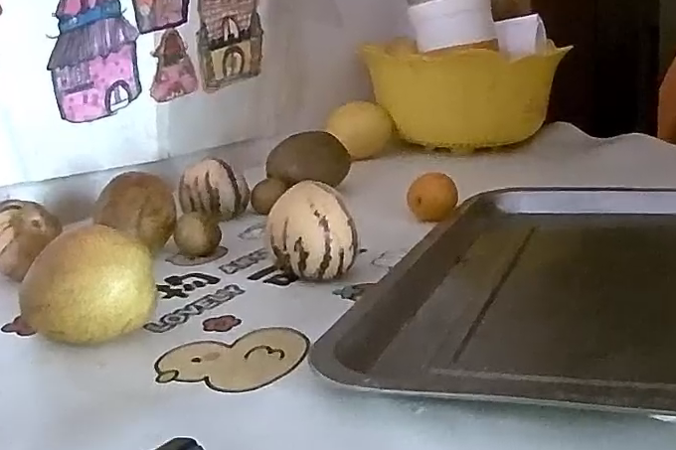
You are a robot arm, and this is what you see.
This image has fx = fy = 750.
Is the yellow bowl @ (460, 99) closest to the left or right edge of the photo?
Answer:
right
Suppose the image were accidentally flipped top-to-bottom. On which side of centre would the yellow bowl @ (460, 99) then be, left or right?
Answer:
right
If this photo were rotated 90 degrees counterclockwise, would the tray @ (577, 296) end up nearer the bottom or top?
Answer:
top
